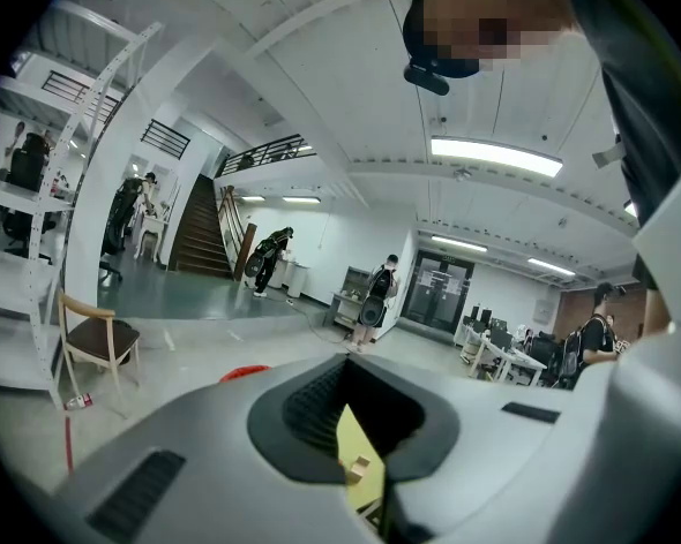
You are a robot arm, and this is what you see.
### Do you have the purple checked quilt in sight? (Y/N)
N

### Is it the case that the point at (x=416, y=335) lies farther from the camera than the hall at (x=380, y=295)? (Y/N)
Y

